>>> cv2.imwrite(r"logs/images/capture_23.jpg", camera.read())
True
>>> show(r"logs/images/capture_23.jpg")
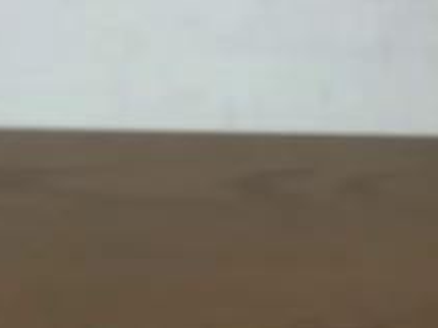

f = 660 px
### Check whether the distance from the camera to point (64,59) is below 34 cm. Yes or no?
no

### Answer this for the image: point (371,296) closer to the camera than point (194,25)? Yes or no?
yes

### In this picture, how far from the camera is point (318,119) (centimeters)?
60.6 cm

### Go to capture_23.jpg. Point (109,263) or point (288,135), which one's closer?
point (109,263)

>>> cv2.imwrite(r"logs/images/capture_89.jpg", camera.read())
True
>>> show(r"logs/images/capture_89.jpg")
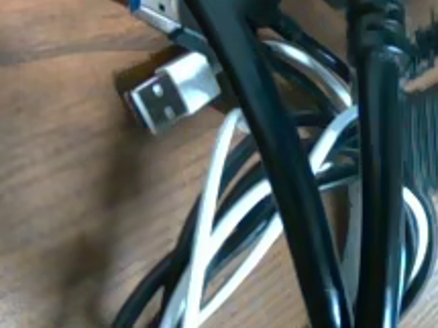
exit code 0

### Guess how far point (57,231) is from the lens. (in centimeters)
15.9 cm

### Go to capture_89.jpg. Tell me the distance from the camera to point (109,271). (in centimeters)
16.7 cm

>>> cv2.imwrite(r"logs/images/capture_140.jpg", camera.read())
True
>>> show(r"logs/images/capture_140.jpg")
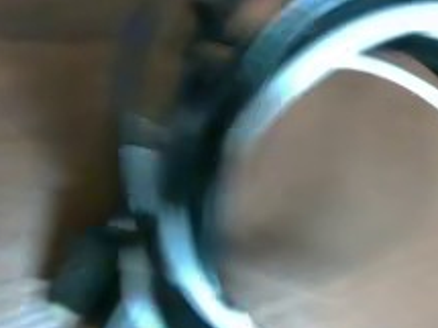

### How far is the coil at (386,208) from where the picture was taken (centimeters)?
20.2 cm

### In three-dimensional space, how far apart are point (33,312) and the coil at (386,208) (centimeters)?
10.3 cm

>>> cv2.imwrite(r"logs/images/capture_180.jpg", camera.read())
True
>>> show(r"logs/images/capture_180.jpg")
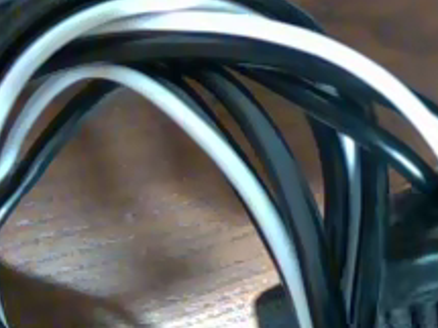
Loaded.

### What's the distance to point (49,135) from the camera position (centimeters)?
13.5 cm

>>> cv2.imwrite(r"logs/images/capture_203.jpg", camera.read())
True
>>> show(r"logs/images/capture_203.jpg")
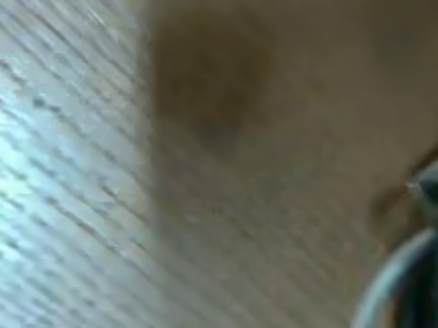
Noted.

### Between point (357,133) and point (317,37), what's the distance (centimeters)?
2.2 cm

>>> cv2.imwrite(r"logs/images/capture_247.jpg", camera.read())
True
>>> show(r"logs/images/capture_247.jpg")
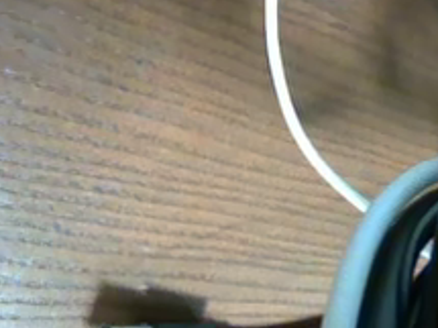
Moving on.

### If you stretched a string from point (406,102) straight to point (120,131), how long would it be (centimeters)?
9.5 cm

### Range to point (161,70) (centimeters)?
16.0 cm

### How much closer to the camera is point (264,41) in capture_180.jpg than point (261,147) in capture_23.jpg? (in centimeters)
50.7 cm

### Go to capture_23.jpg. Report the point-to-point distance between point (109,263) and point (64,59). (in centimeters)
23.2 cm

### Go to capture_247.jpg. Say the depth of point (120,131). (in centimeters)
16.0 cm

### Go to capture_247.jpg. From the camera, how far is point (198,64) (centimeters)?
16.5 cm

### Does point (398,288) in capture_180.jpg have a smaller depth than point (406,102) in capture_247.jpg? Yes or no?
yes

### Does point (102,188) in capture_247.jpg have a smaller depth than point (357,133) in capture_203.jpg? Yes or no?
no

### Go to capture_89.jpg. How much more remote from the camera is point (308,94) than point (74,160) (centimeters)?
4.7 cm

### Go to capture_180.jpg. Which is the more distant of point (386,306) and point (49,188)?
point (49,188)

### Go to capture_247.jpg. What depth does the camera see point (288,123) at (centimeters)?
18.4 cm

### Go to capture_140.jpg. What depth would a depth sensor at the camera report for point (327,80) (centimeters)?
19.5 cm

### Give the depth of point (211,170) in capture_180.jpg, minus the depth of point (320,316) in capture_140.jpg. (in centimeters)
-2.6 cm

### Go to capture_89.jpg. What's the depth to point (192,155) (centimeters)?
18.4 cm

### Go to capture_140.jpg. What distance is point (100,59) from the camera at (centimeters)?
17.3 cm

